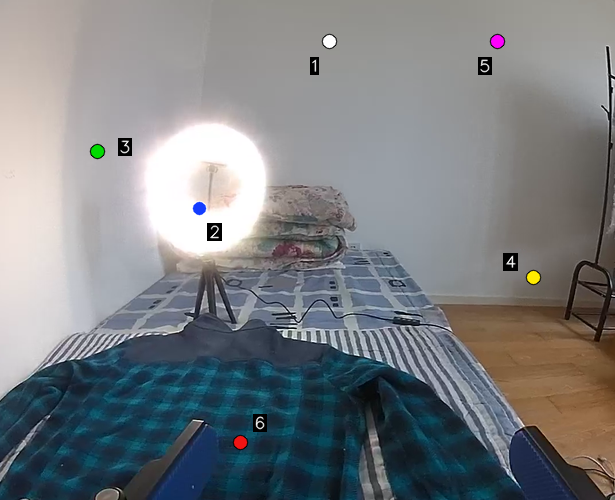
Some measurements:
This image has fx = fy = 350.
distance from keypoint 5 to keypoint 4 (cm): 147.8
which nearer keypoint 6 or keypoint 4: keypoint 6
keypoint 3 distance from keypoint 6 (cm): 94.4
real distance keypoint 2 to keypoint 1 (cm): 137.4
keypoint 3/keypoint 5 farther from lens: keypoint 5
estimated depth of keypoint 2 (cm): 85.9
